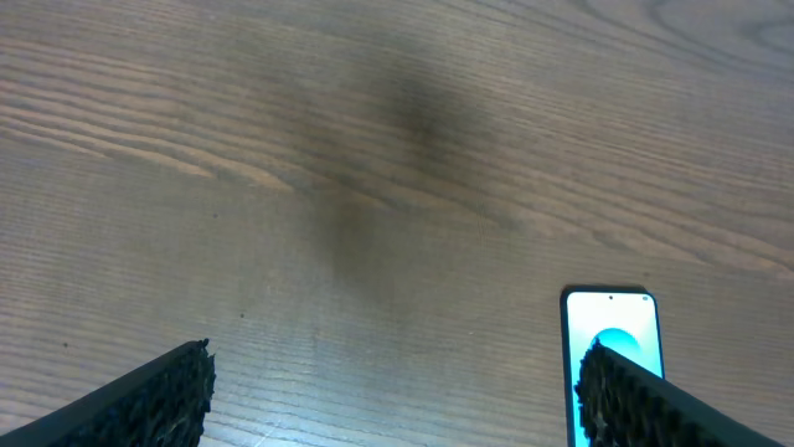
How far into the scene is the phone, counting from the camera? Answer in inches. Return JSON.
Answer:
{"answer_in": 12.0}
Left or right of the gripper: the phone? Return JSON.
Answer:
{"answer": "right"}
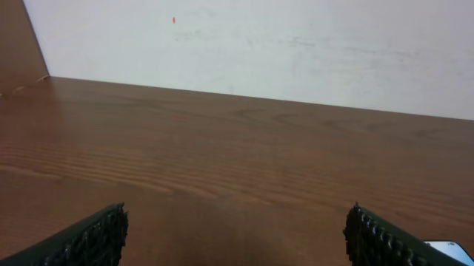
How far into the scene is the phone, counting from the camera? Answer in inches. Return JSON.
Answer:
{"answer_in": 10.5}
Left or right of the gripper: the phone? Return JSON.
Answer:
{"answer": "right"}
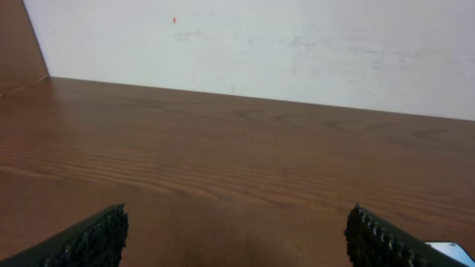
How far into the scene is the phone, counting from the camera? Answer in inches. Return JSON.
Answer:
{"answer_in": 10.5}
Left or right of the gripper: the phone? Return JSON.
Answer:
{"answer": "right"}
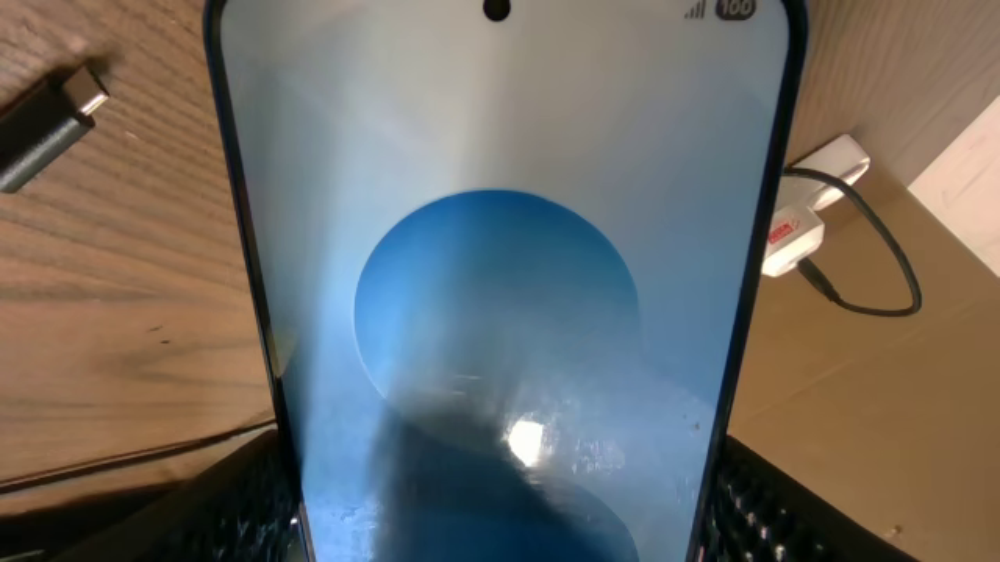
How far into the scene is the phone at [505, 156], counting from the camera? Answer in inches. Return JSON.
Answer:
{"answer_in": 2.8}
